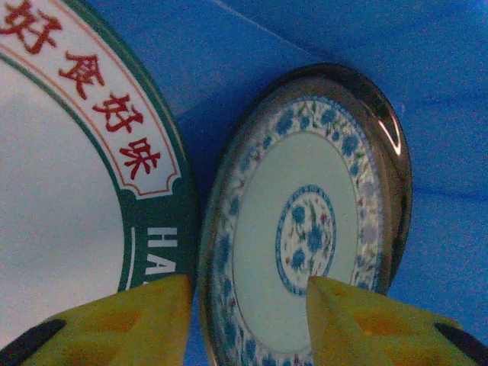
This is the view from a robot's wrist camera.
Need depth of the white lettered plate seen at x=62, y=229 from the camera. Give it in centimetres.
Answer: 9.7 cm
I'm trying to aim at the white lettered plate seen at x=62, y=229 — tell me the sideways and up/down shift. Give it in centimetres.
Answer: Left 6.1 cm / up 1.5 cm
